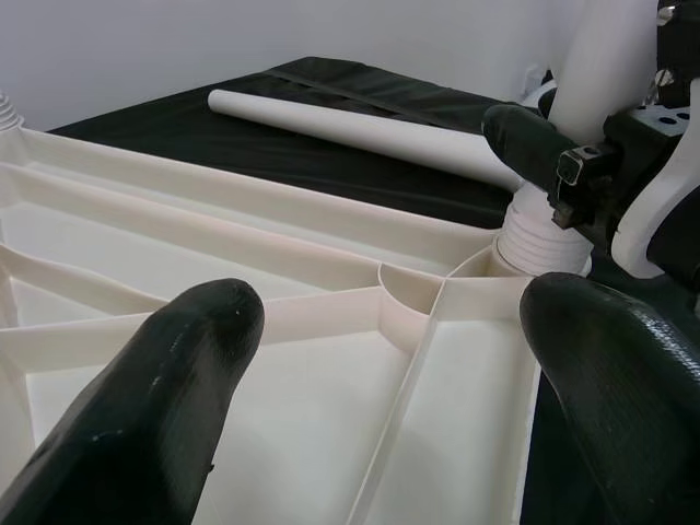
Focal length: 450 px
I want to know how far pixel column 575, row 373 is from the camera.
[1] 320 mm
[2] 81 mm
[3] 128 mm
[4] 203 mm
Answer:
[2]
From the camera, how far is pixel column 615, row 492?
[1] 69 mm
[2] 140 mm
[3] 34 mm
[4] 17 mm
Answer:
[1]
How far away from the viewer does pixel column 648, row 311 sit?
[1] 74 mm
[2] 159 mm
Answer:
[1]
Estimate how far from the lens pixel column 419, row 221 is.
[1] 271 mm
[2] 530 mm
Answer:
[1]
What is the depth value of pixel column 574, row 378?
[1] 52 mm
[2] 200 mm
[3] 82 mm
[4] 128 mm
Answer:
[3]
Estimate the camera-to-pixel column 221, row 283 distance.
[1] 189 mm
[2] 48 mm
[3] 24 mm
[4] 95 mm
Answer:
[4]
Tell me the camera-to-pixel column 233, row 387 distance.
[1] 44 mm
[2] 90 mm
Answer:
[2]
